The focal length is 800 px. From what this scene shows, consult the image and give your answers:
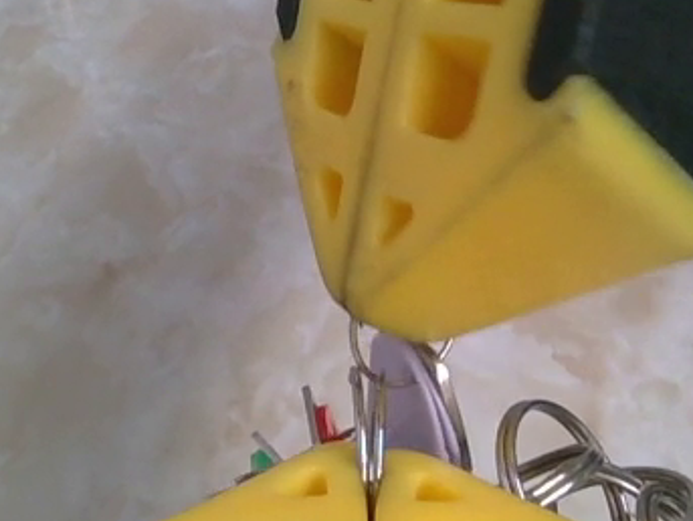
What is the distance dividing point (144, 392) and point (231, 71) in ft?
0.603

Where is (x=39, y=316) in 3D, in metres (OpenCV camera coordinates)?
(-0.120, 0.021, 0.317)

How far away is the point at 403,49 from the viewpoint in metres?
0.081

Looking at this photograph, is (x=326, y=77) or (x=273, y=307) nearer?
(x=326, y=77)

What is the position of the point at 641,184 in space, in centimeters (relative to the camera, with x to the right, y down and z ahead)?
(2.8, -0.7, 7.3)

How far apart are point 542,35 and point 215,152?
314 mm

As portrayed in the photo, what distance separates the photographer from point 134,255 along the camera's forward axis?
33.3 cm

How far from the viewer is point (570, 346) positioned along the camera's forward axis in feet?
0.977

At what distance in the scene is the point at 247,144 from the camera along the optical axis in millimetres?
372

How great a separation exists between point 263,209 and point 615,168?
0.929 feet

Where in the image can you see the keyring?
[372, 408]

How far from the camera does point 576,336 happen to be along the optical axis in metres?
0.300

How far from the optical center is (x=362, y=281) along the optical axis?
0.288 ft

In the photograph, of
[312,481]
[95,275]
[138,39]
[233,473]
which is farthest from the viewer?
[138,39]

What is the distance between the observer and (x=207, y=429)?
0.284 meters

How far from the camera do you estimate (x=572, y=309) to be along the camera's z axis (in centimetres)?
30.7

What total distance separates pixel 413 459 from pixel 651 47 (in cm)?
5.0

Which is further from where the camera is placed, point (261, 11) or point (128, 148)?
point (261, 11)
